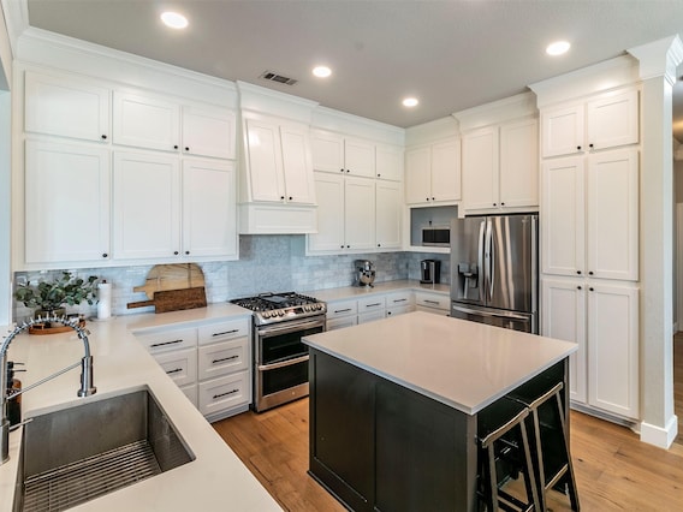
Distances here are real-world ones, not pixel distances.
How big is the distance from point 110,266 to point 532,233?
338cm

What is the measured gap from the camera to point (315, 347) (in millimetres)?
2213

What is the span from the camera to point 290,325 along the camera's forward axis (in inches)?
130

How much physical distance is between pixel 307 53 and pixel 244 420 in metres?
2.87

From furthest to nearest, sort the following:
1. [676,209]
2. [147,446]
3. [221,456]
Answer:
[676,209], [147,446], [221,456]

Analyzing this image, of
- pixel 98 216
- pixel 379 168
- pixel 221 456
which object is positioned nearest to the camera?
pixel 221 456

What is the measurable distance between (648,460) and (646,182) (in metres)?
1.91

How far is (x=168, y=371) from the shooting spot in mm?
2828

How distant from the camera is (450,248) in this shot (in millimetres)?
3962

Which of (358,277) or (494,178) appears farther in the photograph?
(358,277)

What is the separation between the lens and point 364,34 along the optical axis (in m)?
2.44

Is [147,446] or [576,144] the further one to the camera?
[576,144]

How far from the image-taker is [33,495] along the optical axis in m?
1.28

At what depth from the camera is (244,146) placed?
11.0 ft

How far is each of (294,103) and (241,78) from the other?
573mm

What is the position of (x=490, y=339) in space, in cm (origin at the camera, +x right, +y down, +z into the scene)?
(88, 49, 220)

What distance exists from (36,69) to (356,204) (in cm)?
284

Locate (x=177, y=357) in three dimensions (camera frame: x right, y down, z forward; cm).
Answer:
(-120, 75, 284)

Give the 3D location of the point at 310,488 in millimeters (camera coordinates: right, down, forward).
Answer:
(-179, 1389, 2268)

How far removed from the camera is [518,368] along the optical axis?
174 centimetres

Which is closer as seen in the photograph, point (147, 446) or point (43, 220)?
point (147, 446)

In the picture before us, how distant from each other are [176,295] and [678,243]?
22.8 ft

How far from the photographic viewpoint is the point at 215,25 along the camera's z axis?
7.81ft
